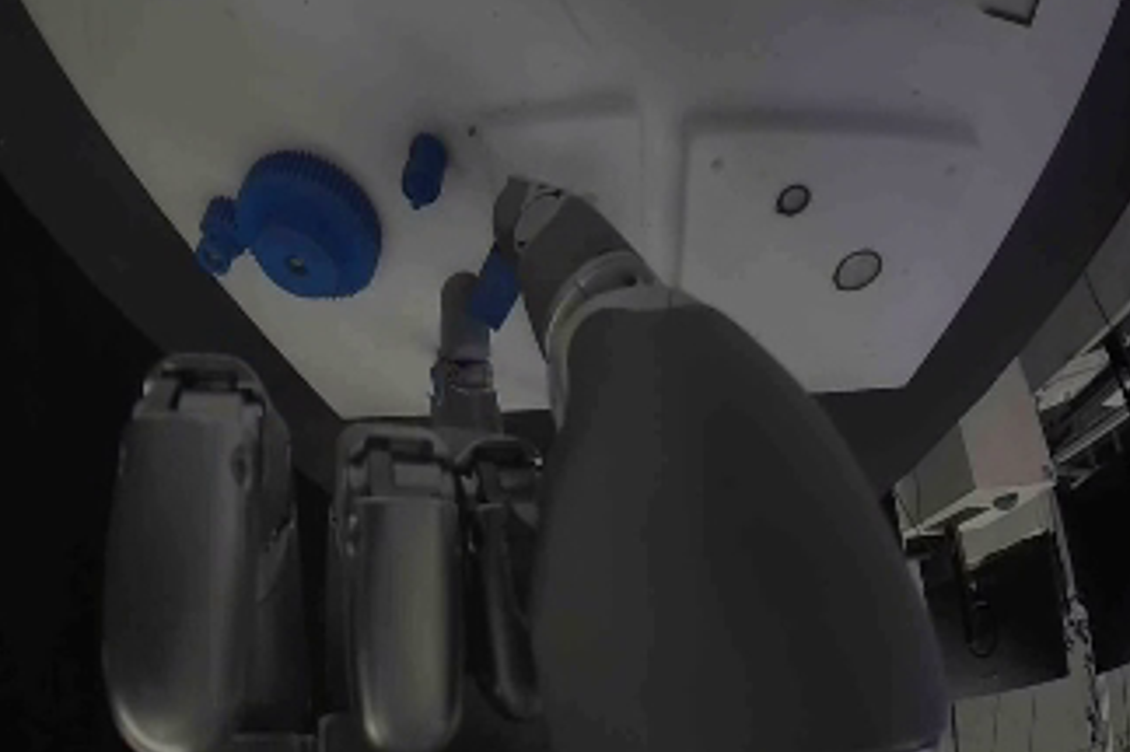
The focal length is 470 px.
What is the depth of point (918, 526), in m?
1.136
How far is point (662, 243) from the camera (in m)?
0.180
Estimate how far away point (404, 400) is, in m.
0.286
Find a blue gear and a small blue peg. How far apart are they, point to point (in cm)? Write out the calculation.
Blue gear: pixel (292, 222), depth ≈ 15.5 cm
Small blue peg: pixel (428, 166), depth ≈ 14.6 cm
Gap across the image ≈ 5.8 cm
Depth gap = 15.5 - 14.6 = 0.9 cm
Straight-line distance = √(gap across the image² + depth gap²) = √(5.8² + 0.9²) = 5.9 cm
